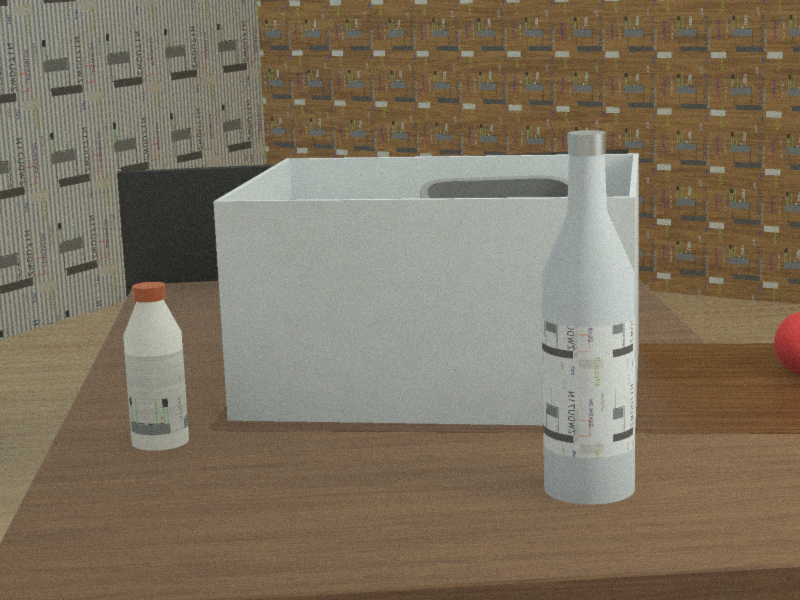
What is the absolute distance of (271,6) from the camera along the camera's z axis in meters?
5.566

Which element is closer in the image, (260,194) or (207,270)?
(260,194)

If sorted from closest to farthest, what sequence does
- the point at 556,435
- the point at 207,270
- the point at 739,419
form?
1. the point at 556,435
2. the point at 739,419
3. the point at 207,270

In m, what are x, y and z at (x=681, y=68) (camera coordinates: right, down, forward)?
(0.887, -0.729, 4.778)

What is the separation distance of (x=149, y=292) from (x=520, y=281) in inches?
13.61

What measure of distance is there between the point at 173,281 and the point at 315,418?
28.41 inches

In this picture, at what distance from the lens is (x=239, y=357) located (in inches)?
58.58

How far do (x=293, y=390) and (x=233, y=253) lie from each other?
147 mm

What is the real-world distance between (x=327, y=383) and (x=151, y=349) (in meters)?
0.181

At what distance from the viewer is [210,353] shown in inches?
69.45

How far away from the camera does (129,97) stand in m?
5.060

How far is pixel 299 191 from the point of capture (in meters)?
1.745

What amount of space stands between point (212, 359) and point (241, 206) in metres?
0.332

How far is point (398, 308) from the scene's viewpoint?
1450mm

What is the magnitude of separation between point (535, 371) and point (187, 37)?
405.8cm

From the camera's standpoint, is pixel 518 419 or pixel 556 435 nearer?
pixel 556 435

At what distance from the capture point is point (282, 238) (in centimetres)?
145.3

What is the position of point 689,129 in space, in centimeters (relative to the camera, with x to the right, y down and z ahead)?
(91.8, -54.0, 480.6)

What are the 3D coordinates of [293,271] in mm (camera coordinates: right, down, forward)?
(-102, -27, 1459)

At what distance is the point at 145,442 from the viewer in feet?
4.666

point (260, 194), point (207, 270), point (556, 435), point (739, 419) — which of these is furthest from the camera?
point (207, 270)

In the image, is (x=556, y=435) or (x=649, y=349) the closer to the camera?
(x=556, y=435)

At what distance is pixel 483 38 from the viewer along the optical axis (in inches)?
201.90
